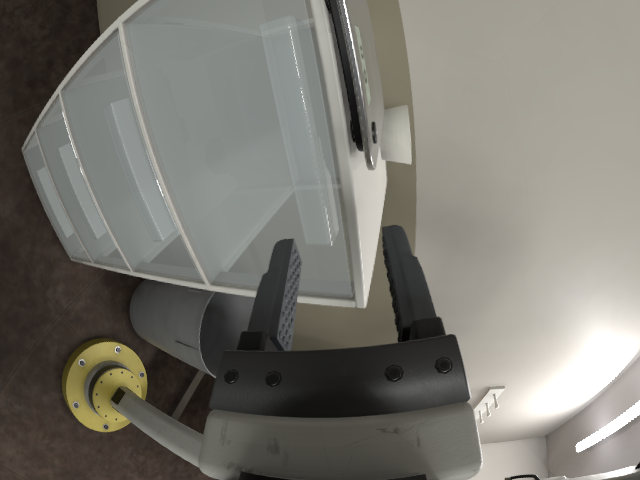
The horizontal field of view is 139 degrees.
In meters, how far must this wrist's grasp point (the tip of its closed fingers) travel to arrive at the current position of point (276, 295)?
0.044

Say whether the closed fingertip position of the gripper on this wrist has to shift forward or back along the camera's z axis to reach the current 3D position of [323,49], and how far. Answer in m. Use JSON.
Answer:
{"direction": "forward", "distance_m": 0.025}

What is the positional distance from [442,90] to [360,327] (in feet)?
2.630

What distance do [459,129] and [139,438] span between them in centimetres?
151.5

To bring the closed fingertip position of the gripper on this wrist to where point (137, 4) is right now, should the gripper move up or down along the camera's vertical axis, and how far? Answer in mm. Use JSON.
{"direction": "up", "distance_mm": 245}

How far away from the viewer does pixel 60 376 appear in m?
0.461

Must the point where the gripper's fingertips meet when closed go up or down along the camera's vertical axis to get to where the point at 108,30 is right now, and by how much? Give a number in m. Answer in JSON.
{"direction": "up", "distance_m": 0.247}

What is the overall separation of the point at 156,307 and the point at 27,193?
0.563 m

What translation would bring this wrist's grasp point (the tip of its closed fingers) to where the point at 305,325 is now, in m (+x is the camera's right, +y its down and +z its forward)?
(-0.067, 0.337, 0.881)

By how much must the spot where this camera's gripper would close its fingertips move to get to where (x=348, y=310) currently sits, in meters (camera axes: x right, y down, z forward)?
(0.089, 0.242, 0.760)

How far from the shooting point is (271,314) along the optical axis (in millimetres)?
93

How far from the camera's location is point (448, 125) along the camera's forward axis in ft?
1.584

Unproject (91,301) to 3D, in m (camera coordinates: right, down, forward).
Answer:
(-0.764, 0.206, 0.632)

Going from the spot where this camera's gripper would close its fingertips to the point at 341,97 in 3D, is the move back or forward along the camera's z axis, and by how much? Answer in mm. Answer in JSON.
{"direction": "forward", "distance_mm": 44}

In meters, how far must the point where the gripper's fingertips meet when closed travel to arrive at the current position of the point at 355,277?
0.144

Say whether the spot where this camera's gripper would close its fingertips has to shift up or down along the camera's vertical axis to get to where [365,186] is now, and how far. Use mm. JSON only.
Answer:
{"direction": "up", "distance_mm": 59}

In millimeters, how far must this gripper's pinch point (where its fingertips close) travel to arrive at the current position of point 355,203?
99

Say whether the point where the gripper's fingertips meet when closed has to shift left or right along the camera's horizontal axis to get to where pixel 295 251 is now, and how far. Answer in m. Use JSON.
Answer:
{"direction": "left", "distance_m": 0.022}

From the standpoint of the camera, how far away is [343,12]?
0.119 m

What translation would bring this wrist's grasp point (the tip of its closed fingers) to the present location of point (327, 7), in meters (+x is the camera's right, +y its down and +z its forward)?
(-0.005, -0.167, 0.006)
